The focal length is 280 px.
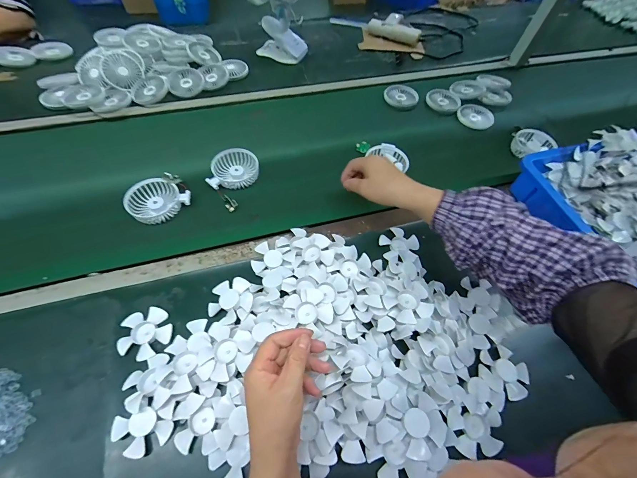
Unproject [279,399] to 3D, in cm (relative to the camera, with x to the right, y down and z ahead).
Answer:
(-3.8, 15.7, 27.9)

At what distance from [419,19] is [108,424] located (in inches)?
62.13

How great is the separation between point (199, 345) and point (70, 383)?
168 millimetres

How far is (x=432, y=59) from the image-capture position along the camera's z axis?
0.913 meters

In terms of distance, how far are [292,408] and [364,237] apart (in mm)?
319

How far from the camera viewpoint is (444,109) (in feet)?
2.511

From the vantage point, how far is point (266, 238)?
50.9 centimetres

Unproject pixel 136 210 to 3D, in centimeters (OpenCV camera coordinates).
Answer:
(-32.7, -5.2, 51.2)

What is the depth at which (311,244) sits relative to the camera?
471 millimetres

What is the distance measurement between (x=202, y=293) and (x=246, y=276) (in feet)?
0.233

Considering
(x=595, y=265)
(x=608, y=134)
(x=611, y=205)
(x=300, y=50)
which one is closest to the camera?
(x=595, y=265)

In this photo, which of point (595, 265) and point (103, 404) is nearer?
point (595, 265)

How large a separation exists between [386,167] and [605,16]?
160.3 cm

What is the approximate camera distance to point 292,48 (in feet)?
2.709

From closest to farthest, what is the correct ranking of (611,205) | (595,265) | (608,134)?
(595,265) < (611,205) < (608,134)

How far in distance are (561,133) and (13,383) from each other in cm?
110.8

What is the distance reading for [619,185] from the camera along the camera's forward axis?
0.538 meters

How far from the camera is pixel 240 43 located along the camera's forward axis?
890 millimetres

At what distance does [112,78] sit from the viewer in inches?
27.57

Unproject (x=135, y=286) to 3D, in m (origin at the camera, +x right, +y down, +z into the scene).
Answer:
(-0.287, 0.074, 0.446)

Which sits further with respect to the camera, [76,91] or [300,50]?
[300,50]

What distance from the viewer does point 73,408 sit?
1.193 feet
